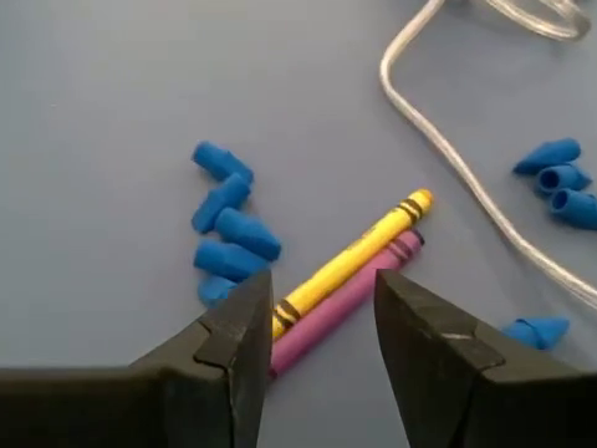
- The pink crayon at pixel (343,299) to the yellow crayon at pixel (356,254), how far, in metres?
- My estimate is 0.016 m.
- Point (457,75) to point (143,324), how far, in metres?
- My estimate is 0.183 m.
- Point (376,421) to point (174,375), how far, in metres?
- My estimate is 0.095 m.
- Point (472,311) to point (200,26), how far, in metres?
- My estimate is 0.203 m.
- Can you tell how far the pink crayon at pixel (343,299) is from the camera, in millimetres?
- It's 129 mm away.
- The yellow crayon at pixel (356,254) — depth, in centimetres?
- Its depth is about 13.7 cm.
